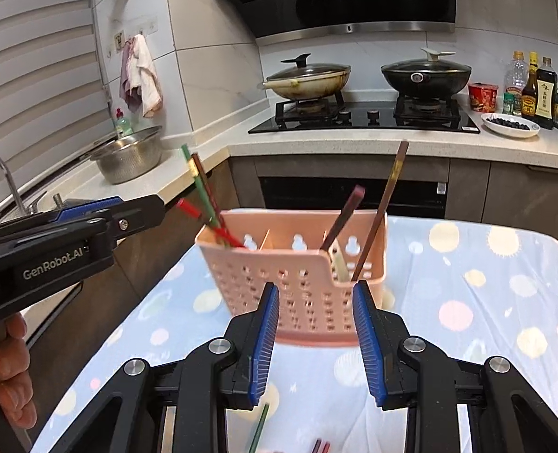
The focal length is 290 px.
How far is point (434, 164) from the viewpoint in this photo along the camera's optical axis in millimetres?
679

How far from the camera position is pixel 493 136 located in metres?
0.620

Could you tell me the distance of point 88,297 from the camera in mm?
511

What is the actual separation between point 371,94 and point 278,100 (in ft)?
1.533

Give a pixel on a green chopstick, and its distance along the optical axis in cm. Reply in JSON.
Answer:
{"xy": [252, 447], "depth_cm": 22.3}

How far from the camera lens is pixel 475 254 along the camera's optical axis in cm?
37.1

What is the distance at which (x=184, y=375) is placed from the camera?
6.9 centimetres

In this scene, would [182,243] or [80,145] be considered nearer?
[182,243]

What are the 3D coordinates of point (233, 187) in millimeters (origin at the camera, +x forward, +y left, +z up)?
(993, 159, 135)

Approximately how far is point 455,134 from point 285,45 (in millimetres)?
923

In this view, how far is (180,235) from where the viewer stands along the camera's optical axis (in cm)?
77.7

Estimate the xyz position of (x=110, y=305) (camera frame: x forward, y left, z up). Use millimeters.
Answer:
(565, 394, -181)

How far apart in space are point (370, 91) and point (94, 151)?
1.250 metres

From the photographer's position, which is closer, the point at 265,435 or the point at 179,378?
the point at 179,378

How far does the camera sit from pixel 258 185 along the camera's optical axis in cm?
96.5

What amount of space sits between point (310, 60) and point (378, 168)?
75.7 centimetres

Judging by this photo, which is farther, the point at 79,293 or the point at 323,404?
the point at 79,293

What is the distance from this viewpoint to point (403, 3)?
780 millimetres
